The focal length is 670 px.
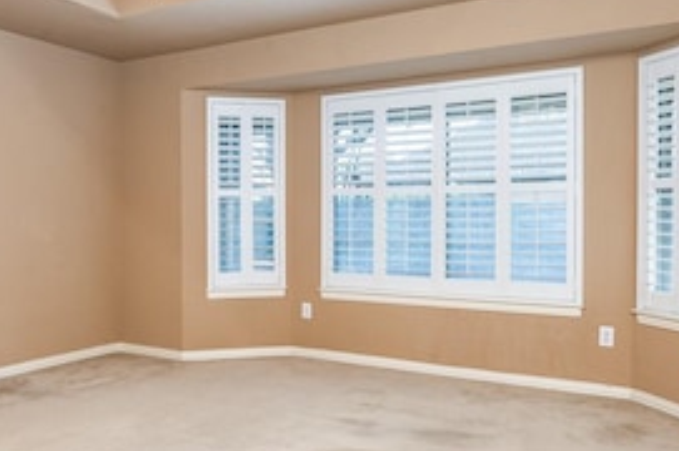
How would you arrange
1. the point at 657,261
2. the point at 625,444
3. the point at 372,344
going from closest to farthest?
the point at 625,444
the point at 657,261
the point at 372,344

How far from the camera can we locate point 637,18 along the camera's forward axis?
3.87 meters

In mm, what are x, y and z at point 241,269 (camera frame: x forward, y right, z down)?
(5512, -836, 361)

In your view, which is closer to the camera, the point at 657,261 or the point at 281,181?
the point at 657,261

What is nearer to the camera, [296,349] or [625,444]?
[625,444]

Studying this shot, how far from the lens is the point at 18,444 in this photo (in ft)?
10.8

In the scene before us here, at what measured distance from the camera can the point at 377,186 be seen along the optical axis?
5260 millimetres

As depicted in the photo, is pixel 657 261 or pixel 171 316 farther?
pixel 171 316

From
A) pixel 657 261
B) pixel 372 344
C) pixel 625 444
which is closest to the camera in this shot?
pixel 625 444

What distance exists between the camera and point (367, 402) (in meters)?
4.25

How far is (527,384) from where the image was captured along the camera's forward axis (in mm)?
4707

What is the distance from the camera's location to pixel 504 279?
483cm

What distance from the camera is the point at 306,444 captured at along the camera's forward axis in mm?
3423

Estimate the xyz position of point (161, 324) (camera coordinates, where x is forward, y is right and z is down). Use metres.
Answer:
(5.38, -1.48, 0.81)

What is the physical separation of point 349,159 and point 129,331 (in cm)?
235

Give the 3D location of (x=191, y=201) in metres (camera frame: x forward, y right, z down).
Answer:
(5.30, -1.21, -0.19)

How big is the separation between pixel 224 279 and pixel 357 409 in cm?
184

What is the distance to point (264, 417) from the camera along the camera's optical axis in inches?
152

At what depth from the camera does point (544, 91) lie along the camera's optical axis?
15.4ft

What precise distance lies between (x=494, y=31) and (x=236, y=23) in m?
1.71

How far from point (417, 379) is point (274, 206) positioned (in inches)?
70.9

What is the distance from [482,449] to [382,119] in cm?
266

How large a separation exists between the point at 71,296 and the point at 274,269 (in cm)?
165
